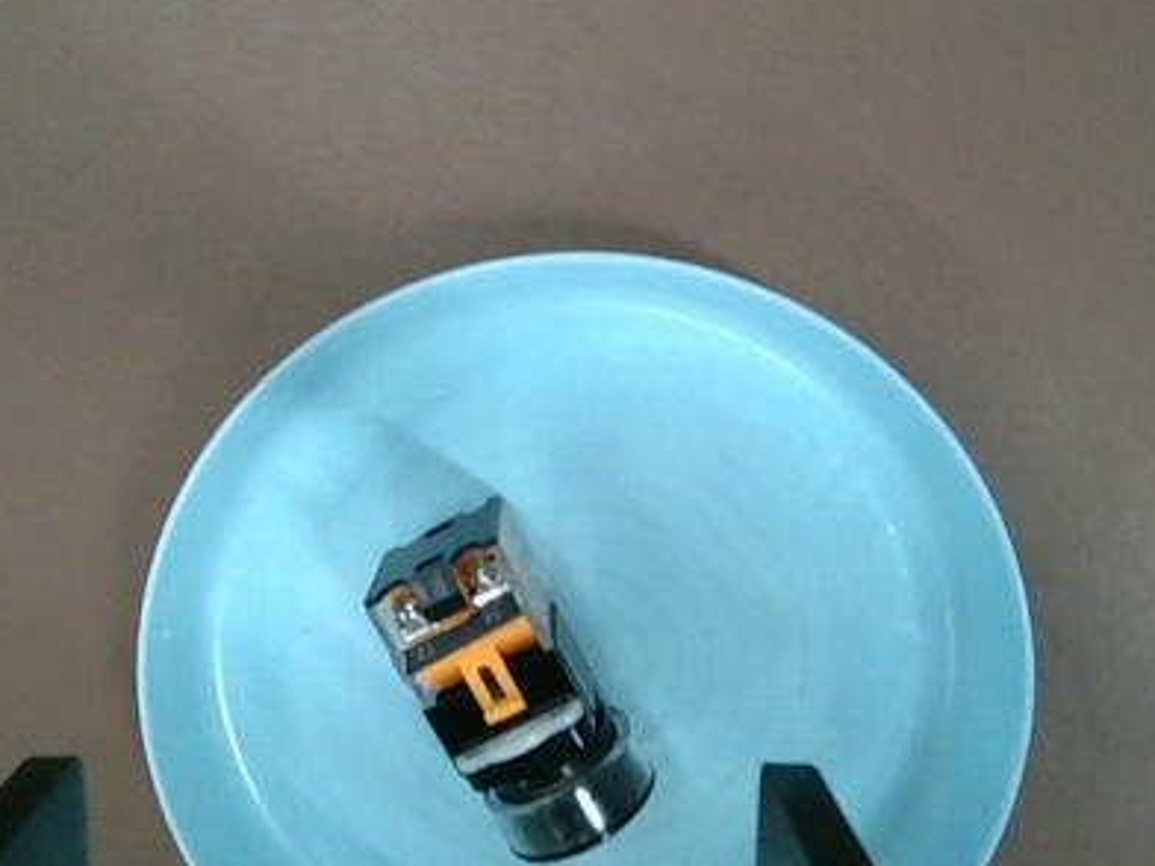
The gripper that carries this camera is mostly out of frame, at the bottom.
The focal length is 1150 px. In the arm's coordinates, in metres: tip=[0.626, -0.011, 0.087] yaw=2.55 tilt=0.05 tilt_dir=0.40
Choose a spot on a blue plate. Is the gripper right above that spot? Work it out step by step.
Blue plate: at (761, 528)
Going straight down, the gripper lands at: (448, 675)
Offset right in the image ≈ 0.065 m
Offset up in the image ≈ 0.021 m
Image right, in the arm's axes = (cos(yaw), sin(yaw)) = (cos(2.55), sin(2.55)) = (-0.830, 0.558)
Image up, in the arm's axes = (-sin(yaw), cos(yaw)) = (-0.558, -0.830)
Move = offset right × image right + offset up × image up = 0.065 × (-0.830, 0.558) + 0.021 × (-0.558, -0.830) = (-0.066, 0.019) m
Target = tip + move = (0.626, -0.011) + (-0.066, 0.019) = (0.560, 0.008) m
Length of the move = √((-0.066)² + 0.019²) = 0.069 m
Lined up (within 0.02 m)? 0.069 ≥ 0.02, so no
